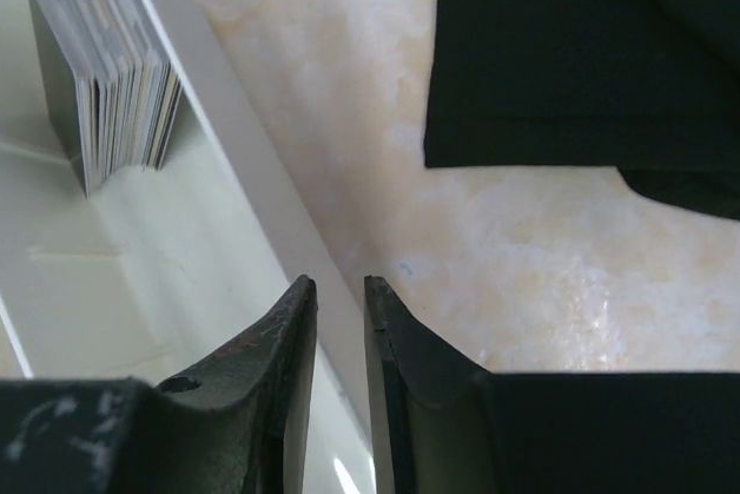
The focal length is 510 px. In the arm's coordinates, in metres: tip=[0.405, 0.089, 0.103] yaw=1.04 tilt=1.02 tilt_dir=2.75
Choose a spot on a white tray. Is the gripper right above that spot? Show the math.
White tray: at (91, 270)
Going straight down, the gripper lands at: (385, 284)
Offset right in the image ~ -0.130 m
Offset up in the image ~ 0.006 m
Image right, in the arm's axes = (cos(yaw), sin(yaw)) = (cos(1.04), sin(1.04)) = (0.506, 0.862)
Image up, in the arm's axes = (-sin(yaw), cos(yaw)) = (-0.862, 0.506)
Move = offset right * image right + offset up * image up = -0.130 * (0.506, 0.862) + 0.006 * (-0.862, 0.506) = (-0.071, -0.109) m
New position = tip + move = (0.405, 0.089) + (-0.071, -0.109) = (0.334, -0.020) m
Distance to move = sqrt((-0.071)**2 + (-0.109)**2) = 0.130 m
Lined up (within 0.02 m)? 0.130 >= 0.02, so no
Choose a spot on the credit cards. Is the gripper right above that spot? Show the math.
Credit cards: at (108, 58)
Going straight down, the gripper lands at: (385, 284)
Offset right in the image ~ -0.091 m
Offset up in the image ~ 0.082 m
Image right, in the arm's axes = (cos(yaw), sin(yaw)) = (cos(1.04), sin(1.04)) = (0.506, 0.862)
Image up, in the arm's axes = (-sin(yaw), cos(yaw)) = (-0.862, 0.506)
Move = offset right * image right + offset up * image up = -0.091 * (0.506, 0.862) + 0.082 * (-0.862, 0.506) = (-0.117, -0.037) m
New position = tip + move = (0.405, 0.089) + (-0.117, -0.037) = (0.288, 0.052) m
Distance to move = sqrt((-0.117)**2 + (-0.037)**2) = 0.123 m
Lined up (within 0.02 m)? 0.123 >= 0.02, so no
